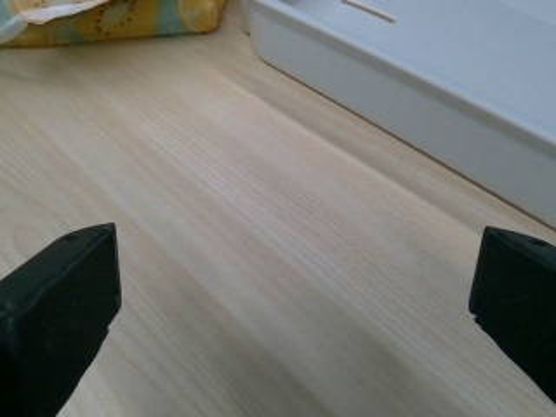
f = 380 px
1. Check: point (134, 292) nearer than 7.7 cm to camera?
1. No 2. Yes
1
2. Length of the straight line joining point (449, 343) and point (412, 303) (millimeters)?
16 mm
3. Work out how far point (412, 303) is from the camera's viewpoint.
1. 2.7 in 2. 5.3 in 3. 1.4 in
2
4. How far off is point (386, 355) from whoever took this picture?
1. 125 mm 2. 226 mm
1
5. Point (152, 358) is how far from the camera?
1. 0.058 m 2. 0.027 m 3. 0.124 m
3
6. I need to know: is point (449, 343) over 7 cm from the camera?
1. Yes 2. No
1
